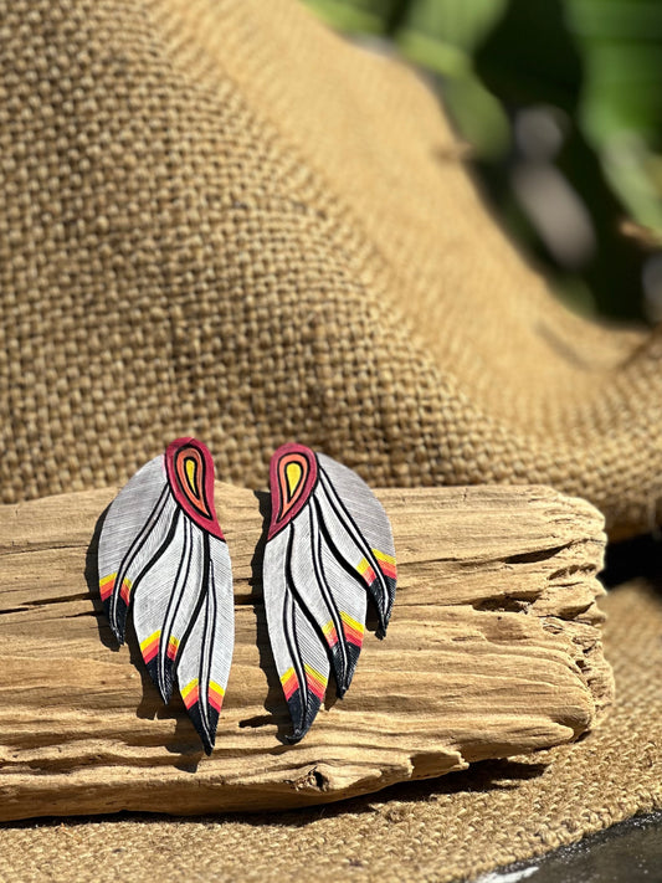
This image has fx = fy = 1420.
Operator: i need the depth for the leather feather earring at (173, 578)
(in centimeters) Round it. Return JSON.
Robot: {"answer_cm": 32}
Operator: Tell me how wide the leather feather earring at (173, 578) is. (in centimeters) Round it. Return JSON.
Robot: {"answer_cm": 3}
Operator: The leather feather earring at (173, 578) length? (in centimeters) Round it. Return JSON.
Robot: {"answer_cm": 7}
